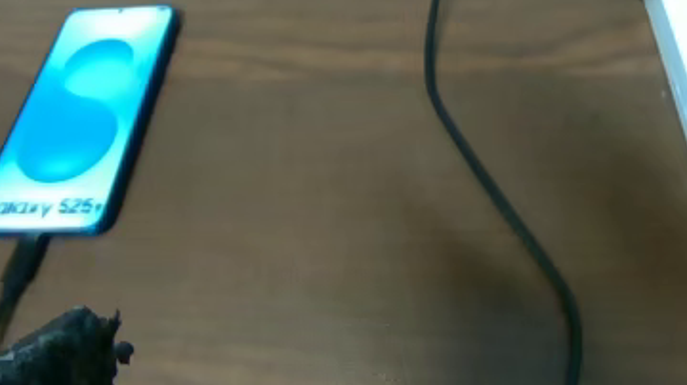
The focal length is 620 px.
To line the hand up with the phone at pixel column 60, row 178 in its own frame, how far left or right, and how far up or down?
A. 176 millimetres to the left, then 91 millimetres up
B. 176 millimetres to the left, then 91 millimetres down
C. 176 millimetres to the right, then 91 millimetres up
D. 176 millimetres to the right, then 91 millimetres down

B

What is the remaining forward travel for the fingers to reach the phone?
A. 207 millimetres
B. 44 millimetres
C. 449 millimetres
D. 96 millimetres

A

